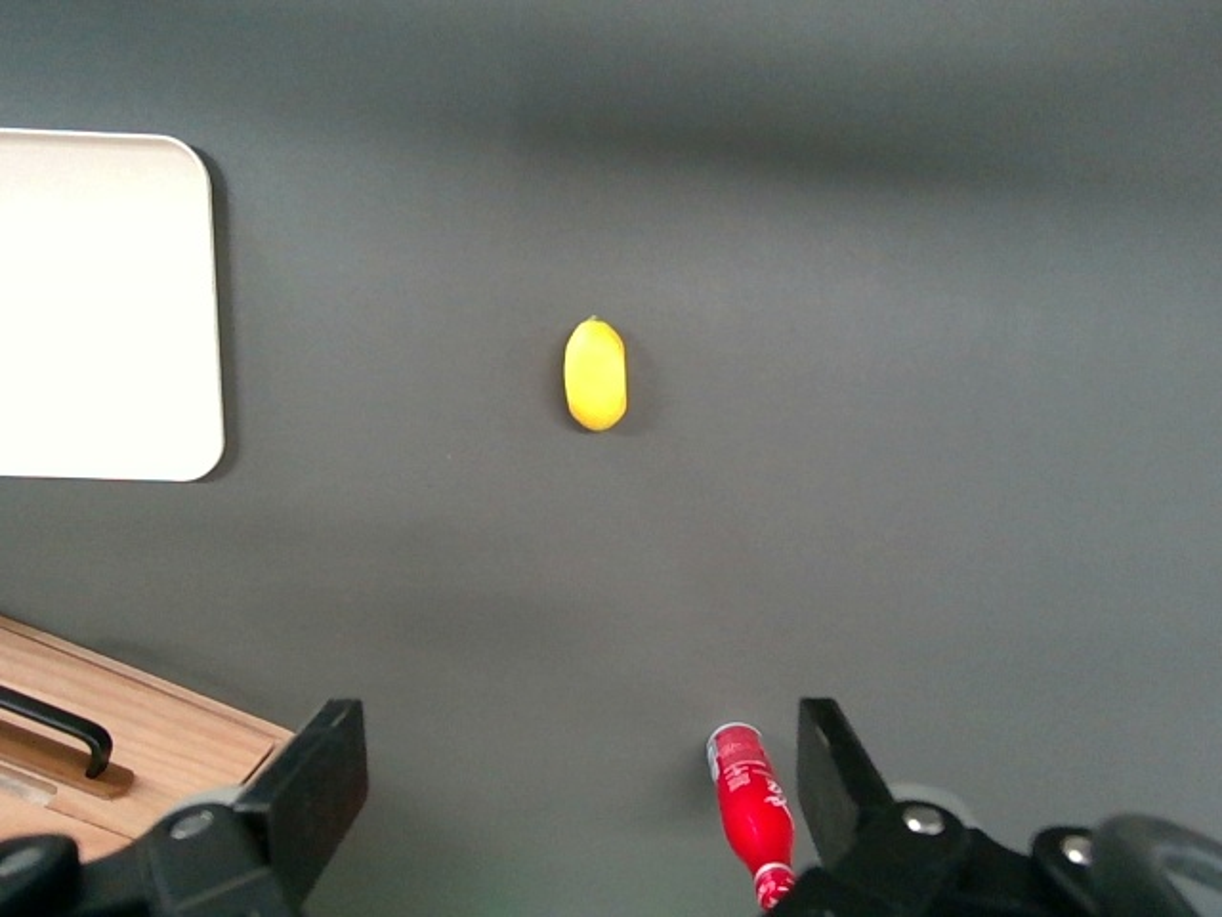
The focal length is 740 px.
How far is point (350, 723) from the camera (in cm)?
13.7
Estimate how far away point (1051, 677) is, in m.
0.653
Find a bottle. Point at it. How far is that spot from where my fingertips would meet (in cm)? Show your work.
Where the fingertips would meet: pixel (573, 712), depth ≈ 15.5 cm
Bottle: pixel (757, 820), depth ≈ 52.2 cm
Ahead = object depth - fingertip depth = 52.2 - 15.5 = 36.7 cm
Right of the fingertips ≈ 10.8 cm
Down from the fingertips ≈ 20.4 cm
Distance = √(ahead² + right² + down²) = √(36.7² + 10.8² + 20.4²) = 43.4 cm
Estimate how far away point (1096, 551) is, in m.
0.636
